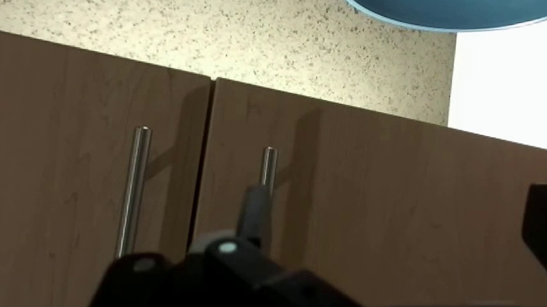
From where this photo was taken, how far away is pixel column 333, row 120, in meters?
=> It's roughly 0.408 m from the lens.
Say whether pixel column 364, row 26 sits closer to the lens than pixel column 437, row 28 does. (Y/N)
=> N.
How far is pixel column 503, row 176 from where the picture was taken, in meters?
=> 0.465 m or so.
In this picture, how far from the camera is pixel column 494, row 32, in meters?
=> It's roughly 0.734 m from the lens.
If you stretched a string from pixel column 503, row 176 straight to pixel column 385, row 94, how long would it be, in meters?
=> roughly 0.339 m
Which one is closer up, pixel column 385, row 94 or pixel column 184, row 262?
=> Pixel column 184, row 262, I think.
